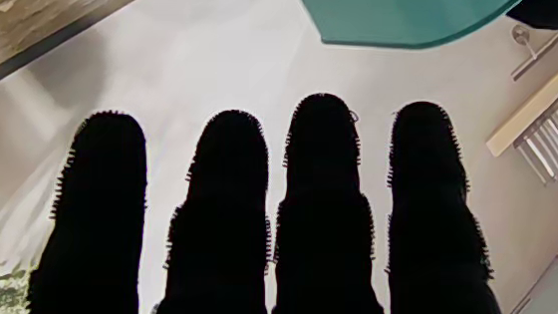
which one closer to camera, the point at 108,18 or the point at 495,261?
point at 108,18

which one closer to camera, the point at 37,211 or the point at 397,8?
point at 397,8

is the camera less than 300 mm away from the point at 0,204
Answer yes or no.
no

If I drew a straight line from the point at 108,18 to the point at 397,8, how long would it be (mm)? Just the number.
364

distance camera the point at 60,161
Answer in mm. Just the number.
589

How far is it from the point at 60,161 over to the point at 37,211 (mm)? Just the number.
54

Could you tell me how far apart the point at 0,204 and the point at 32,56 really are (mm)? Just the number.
150

